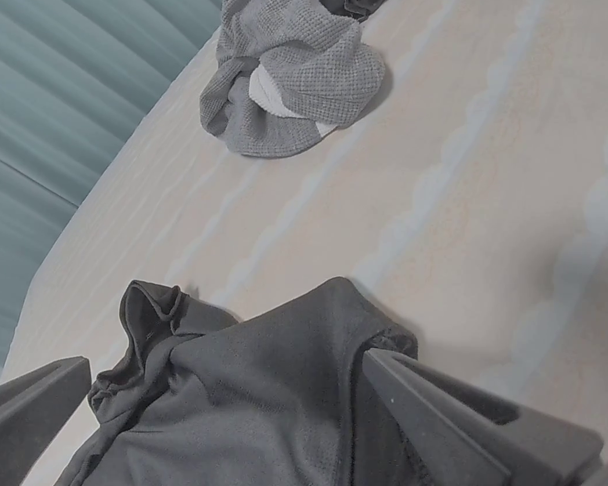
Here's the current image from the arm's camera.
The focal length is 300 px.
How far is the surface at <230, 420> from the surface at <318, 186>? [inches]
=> roughly 5.9 in
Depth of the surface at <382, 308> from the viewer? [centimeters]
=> Looks like 14.0 cm.
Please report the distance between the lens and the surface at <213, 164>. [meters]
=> I'd say 0.314 m.
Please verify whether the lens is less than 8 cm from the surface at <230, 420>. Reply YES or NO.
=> NO
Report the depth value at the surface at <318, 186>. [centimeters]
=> The camera is 20.0 cm from the surface at <318, 186>.
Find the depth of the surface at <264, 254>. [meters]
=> 0.201 m.
